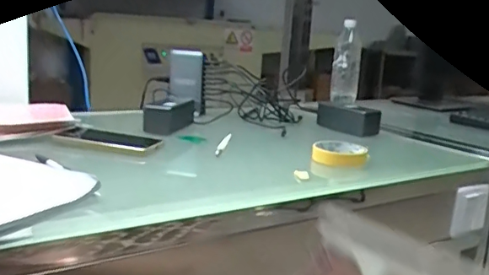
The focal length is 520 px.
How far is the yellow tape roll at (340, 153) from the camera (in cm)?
83.0
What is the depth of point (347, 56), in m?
1.34
